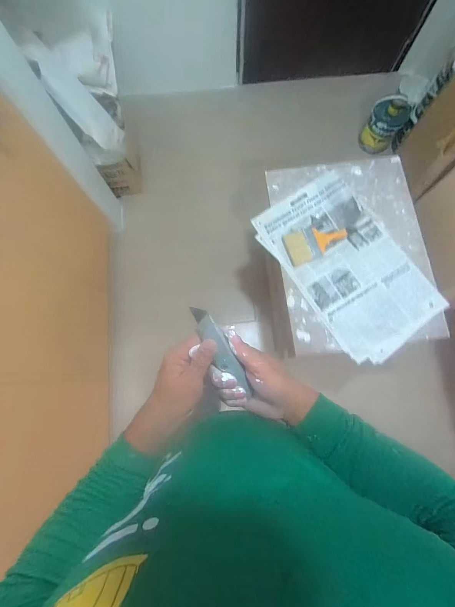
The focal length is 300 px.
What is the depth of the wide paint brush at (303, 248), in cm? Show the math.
Edges: (287, 254), (346, 230)
True size across the view ≈ 19.2 cm
Size in the image = √((346 − 287)² + (254 − 230)²) = 64 px
Distance from the camera = focal length × true size / size in the image = 300 × 19.2 / 64 = 90.0 cm
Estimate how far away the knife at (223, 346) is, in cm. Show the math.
Edges: (200, 309), (246, 394)
True size across the view ≈ 12.6 cm
Size in the image = √((246 − 200)² + (394 − 309)²) = 97 px
Distance from the camera = focal length × true size / size in the image = 300 × 12.6 / 97 = 39.0 cm
